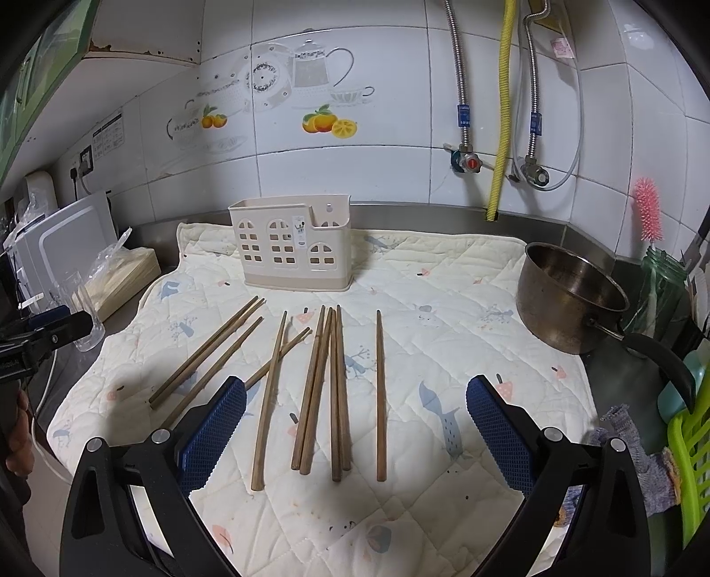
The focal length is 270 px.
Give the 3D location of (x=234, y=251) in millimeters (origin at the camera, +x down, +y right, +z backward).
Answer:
(-103, -246, -518)

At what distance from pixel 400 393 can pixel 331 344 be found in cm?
10.3

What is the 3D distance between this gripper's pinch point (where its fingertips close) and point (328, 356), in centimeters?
18.8

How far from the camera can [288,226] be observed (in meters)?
0.380

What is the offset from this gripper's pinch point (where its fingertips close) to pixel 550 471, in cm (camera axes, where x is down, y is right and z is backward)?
(0.8, 5.0, 8.3)

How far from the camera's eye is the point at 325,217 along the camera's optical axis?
1.390 feet

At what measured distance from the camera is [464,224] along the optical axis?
464 millimetres

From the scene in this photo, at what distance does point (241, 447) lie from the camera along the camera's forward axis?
0.209m

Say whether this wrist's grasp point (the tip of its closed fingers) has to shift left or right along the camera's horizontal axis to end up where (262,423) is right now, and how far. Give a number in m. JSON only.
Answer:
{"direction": "left", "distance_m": 0.087}

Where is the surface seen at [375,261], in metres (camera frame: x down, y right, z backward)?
(-0.074, 0.039, -0.497)

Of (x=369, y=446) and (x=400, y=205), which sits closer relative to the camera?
(x=369, y=446)

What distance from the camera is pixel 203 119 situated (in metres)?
0.409

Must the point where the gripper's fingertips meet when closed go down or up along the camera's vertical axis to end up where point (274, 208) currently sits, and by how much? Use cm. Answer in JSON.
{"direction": "up", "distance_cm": 17.1}

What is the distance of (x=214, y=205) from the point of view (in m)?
0.520

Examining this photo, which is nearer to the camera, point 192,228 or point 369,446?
point 369,446

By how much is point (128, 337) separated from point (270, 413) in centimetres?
30.1

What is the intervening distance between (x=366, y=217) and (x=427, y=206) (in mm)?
113

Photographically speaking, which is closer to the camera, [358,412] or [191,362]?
[358,412]

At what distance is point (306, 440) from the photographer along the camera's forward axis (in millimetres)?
216

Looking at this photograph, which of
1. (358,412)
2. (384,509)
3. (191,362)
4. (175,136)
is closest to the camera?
(384,509)

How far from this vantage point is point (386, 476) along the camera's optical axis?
188mm

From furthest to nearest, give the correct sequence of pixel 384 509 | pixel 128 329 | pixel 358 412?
pixel 128 329, pixel 358 412, pixel 384 509

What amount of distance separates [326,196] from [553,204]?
45.6cm

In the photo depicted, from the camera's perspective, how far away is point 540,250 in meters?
0.364

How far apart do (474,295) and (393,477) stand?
315 mm

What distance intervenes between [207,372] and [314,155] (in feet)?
1.325

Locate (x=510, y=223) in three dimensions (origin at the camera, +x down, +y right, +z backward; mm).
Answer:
(-150, 296, -445)
